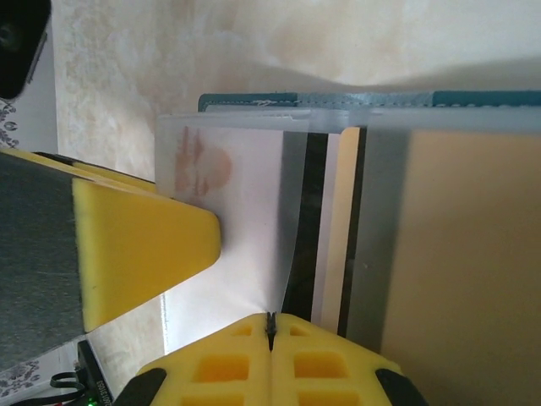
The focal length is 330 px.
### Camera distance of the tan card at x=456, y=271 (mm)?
67 millimeters

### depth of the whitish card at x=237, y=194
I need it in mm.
101 millimeters

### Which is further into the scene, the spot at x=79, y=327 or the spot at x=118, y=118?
the spot at x=118, y=118

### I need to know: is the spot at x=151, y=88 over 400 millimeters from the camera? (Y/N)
N

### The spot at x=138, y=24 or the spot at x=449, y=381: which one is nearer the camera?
the spot at x=449, y=381

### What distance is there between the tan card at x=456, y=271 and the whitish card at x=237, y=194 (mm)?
61 millimeters

